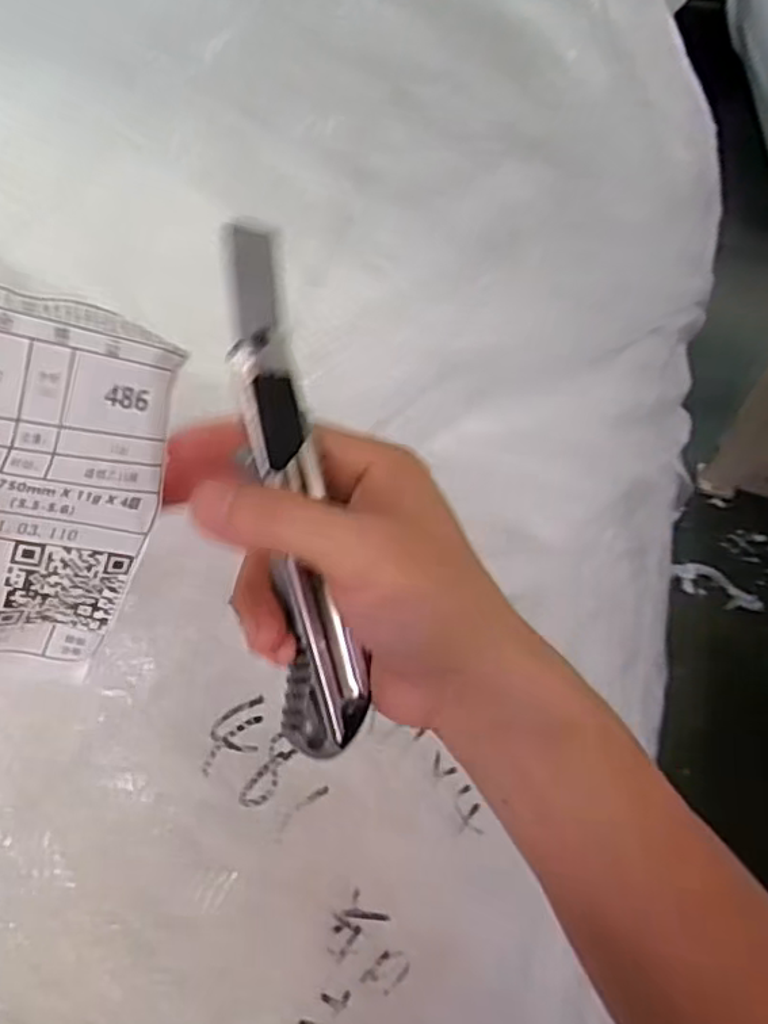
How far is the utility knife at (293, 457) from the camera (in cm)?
26.0
